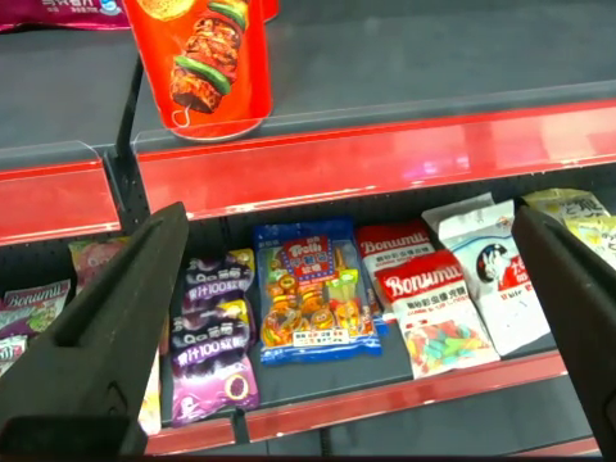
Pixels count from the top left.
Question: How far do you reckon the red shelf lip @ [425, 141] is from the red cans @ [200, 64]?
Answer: 12.6 centimetres

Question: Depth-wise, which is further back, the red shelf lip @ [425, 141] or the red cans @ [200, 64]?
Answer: the red shelf lip

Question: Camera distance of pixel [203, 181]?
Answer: 23.1 centimetres

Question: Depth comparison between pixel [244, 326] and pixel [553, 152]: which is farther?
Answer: pixel [244, 326]

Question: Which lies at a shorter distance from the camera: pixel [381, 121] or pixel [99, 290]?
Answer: pixel [99, 290]

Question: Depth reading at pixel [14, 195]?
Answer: 22.7 centimetres

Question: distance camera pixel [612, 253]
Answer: 65.5 centimetres

